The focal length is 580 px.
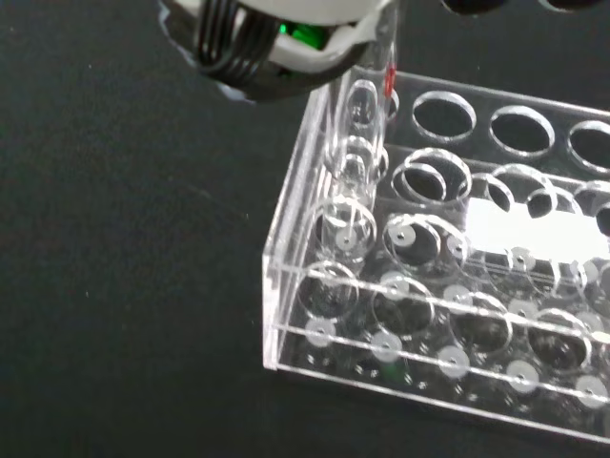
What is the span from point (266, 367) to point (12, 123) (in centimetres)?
16.1

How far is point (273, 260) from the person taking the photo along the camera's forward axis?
0.153m

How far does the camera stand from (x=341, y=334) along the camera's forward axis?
8.24 inches

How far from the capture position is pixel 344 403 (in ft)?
0.663

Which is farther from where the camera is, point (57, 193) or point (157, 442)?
point (57, 193)

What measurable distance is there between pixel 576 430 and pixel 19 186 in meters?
0.232

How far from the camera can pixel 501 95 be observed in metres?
0.188

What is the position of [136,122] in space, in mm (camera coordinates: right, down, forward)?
(-78, -49, 267)

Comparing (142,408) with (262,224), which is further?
(262,224)

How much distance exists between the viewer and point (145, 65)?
0.287 metres

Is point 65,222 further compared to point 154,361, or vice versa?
point 65,222

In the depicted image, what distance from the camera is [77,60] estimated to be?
0.286 metres

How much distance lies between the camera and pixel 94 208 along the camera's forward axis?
24.0cm

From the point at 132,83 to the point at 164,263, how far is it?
103 millimetres

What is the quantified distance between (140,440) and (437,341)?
0.106 metres

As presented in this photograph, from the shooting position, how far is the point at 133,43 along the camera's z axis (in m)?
0.296

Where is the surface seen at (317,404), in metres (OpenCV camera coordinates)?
(0.003, 0.060, 0.201)
